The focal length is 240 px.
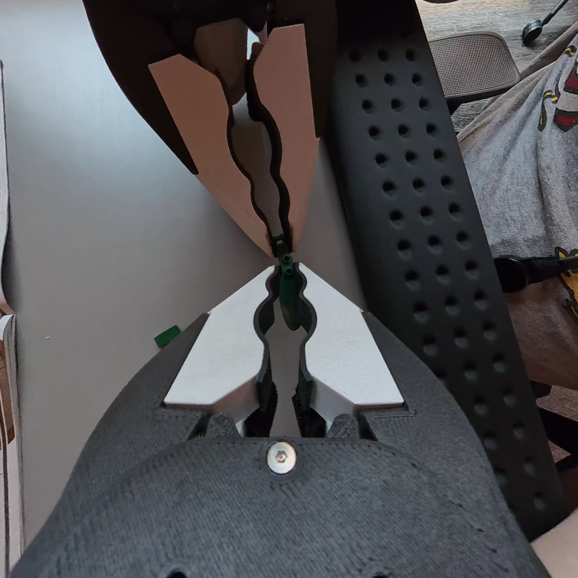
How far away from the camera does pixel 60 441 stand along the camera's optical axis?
155mm

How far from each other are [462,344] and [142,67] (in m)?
0.22

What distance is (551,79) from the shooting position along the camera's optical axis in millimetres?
191

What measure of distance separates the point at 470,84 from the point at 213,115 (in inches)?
16.28

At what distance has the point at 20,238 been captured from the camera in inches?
6.65

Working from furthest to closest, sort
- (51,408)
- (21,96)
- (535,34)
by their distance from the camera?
(535,34), (21,96), (51,408)

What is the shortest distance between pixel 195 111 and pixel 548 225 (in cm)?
24.7

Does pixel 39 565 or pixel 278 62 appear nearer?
pixel 39 565

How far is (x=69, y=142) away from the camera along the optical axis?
18.0cm

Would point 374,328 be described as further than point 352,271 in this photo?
No

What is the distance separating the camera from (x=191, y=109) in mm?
104

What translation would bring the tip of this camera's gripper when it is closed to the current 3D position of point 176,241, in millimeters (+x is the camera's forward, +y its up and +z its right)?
(25, 21, -82)

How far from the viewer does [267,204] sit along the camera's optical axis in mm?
187

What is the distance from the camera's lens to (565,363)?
8.19 inches

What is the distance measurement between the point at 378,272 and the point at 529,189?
14.8cm

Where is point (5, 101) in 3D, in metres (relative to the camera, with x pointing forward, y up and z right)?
(0.180, 0.139, -0.210)

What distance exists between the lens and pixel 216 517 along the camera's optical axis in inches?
1.67

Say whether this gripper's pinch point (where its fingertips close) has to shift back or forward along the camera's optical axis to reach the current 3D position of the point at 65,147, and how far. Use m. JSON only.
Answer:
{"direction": "forward", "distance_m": 0.027}

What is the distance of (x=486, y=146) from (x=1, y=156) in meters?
0.40

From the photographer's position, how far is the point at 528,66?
0.30 m

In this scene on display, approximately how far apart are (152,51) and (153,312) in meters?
0.14

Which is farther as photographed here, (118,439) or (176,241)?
(176,241)

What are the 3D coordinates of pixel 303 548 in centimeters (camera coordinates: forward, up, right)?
(3.9, -4.2, 0.2)

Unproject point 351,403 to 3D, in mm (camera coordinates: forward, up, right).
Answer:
(64, -30, 16)

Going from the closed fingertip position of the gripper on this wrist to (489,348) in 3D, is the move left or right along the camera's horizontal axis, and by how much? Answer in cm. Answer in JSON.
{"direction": "right", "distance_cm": 13.7}

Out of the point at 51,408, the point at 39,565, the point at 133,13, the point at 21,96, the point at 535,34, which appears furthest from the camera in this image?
the point at 535,34

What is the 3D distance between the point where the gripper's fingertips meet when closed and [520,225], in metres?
0.20
